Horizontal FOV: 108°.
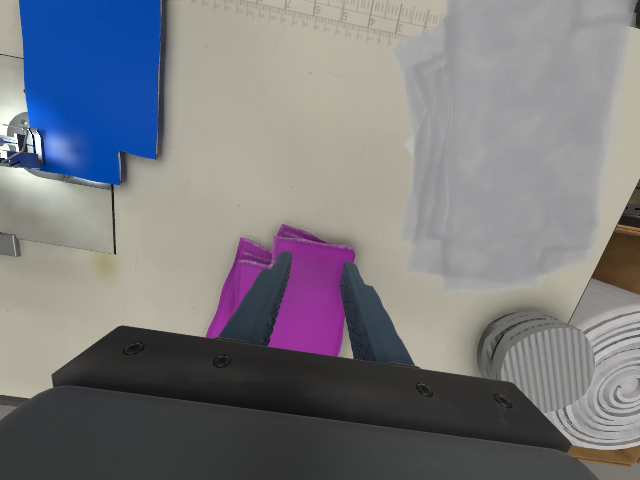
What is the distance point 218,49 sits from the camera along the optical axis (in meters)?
0.214

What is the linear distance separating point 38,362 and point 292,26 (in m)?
0.493

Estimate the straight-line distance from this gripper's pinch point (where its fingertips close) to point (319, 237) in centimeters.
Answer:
5.9

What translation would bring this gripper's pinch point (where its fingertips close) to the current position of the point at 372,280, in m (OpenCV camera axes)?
(0.065, 0.021, 0.064)

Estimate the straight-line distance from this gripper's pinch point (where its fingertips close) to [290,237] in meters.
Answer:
0.057

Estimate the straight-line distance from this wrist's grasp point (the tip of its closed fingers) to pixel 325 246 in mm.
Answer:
43

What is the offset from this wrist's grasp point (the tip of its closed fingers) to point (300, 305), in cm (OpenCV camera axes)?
(-1.9, 4.7, 5.3)

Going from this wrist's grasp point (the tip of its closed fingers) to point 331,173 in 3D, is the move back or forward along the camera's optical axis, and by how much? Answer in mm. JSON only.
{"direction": "forward", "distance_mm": 35}

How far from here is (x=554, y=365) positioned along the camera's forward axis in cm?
25.0

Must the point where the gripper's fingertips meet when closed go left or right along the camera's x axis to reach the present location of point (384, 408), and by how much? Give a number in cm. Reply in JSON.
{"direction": "right", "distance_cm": 2.0}

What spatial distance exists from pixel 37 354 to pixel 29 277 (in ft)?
0.351

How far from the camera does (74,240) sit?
25.5 centimetres

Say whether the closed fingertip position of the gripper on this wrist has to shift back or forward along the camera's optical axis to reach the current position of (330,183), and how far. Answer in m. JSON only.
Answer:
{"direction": "forward", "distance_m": 0.037}

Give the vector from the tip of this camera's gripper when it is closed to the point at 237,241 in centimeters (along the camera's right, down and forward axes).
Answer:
(-8.9, -2.5, 5.2)

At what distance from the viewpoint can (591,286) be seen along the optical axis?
470 millimetres

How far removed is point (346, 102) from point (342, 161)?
0.055 m

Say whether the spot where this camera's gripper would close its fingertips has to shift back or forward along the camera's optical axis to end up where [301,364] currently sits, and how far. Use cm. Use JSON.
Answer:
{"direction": "back", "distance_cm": 13.8}

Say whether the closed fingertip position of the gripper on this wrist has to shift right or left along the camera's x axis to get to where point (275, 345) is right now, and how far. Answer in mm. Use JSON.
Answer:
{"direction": "left", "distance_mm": 49}

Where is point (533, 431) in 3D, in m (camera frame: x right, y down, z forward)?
(0.056, 0.050, 0.060)

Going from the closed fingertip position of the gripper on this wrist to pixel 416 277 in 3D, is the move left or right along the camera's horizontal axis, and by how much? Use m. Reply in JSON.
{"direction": "right", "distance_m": 0.116}
